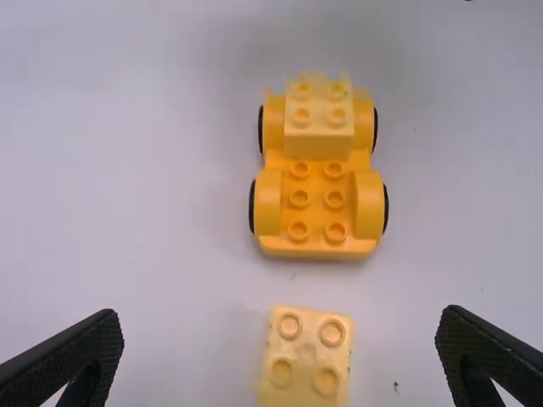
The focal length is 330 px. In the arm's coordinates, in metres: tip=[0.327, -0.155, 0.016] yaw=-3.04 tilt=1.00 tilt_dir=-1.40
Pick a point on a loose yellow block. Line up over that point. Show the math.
Loose yellow block: pixel (305, 357)
Spot straight below the gripper: (290, 344)
Error right in the image: about 0.006 m
Error up in the image: about -0.005 m
Image right, in the arm's axes = (cos(yaw), sin(yaw)) = (cos(-3.04), sin(-3.04)) = (-0.995, -0.101)
Image up, in the arm's axes = (-sin(yaw), cos(yaw)) = (0.101, -0.995)
Move = error right * image right + error up * image up = 0.006 * (-0.995, -0.101) + (-0.005) * (0.101, -0.995) = (-0.006, 0.004) m
Goal = tip + move = (0.327, -0.155) + (-0.006, 0.004) = (0.321, -0.151) m
Distance to move = sqrt((-0.006)^2 + 0.004^2) = 0.007 m
Lined up to begin with (within 0.02 m)? 0.007 < 0.02, so yes
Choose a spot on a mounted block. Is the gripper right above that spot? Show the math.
Mounted block: pixel (318, 131)
Spot straight below the gripper: (290, 344)
Error right in the image: about 0.016 m
Error up in the image: about 0.086 m
Image right, in the arm's axes = (cos(yaw), sin(yaw)) = (cos(-3.04), sin(-3.04)) = (-0.995, -0.101)
Image up, in the arm's axes = (-sin(yaw), cos(yaw)) = (0.101, -0.995)
Move = error right * image right + error up * image up = 0.016 * (-0.995, -0.101) + 0.086 * (0.101, -0.995) = (-0.007, -0.087) m
Goal = tip + move = (0.327, -0.155) + (-0.007, -0.087) = (0.320, -0.242) m
Distance to move = sqrt((-0.007)^2 + (-0.087)^2) = 0.087 m
Lined up (within 0.02 m)? 0.087 >= 0.02, so no
